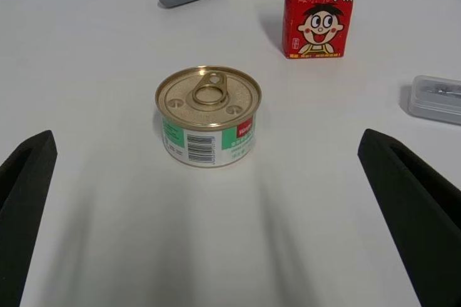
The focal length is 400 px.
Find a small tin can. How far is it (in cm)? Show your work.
Position in the image: (208, 115)
Edge pixels: (208, 66), (208, 167)
Span in pixels = 167 - 66 = 101 px
True span ≈ 6.6 cm
Depth = focal length * true span / span in pixels = 400 * 6.6 / 101 = 26.1 cm
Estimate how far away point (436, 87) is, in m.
0.28
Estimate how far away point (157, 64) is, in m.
0.36
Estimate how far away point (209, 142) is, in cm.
24.3
